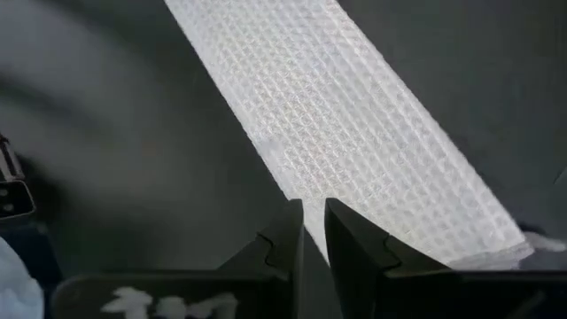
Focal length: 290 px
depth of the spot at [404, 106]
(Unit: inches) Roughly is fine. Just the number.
7
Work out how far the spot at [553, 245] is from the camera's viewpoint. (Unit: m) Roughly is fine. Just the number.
0.15
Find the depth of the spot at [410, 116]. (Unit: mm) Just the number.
171
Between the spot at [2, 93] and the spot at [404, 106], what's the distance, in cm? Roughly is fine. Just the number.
44
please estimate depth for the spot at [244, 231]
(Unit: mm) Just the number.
218
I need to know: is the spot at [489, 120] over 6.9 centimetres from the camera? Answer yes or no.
Yes
